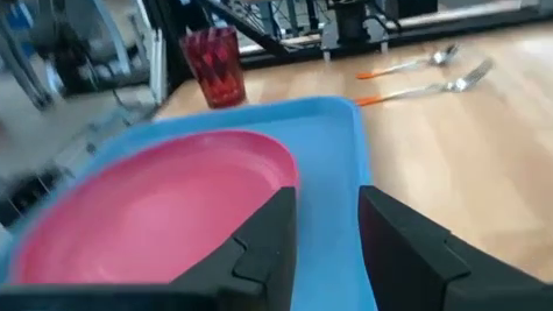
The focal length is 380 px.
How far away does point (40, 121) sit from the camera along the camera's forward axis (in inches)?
136.97

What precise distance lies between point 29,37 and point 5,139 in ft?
10.308

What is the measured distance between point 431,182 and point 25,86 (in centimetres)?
406.5

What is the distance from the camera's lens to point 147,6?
2.343ft

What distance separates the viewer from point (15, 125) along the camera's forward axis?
356.0 centimetres

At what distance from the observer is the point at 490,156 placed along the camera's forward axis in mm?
363

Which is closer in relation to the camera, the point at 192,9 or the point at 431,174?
the point at 431,174

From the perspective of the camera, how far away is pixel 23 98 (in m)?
3.667

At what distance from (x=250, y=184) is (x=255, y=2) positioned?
1.643m

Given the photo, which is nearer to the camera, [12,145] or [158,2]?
[158,2]

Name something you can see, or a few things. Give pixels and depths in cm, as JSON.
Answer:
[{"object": "fork", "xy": [465, 77], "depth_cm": 52.0}, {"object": "spoon", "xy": [435, 55], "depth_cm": 59.5}]

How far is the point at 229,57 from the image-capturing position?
587 mm

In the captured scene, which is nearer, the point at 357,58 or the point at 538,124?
the point at 538,124

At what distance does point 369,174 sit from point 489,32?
48.7 cm

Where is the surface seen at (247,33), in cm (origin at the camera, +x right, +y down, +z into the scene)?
(-5.5, -23.5, 71.7)

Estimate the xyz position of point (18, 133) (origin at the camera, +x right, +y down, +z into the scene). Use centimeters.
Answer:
(-223.2, -19.5, 336.2)

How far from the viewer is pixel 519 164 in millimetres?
344

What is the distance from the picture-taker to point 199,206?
390mm
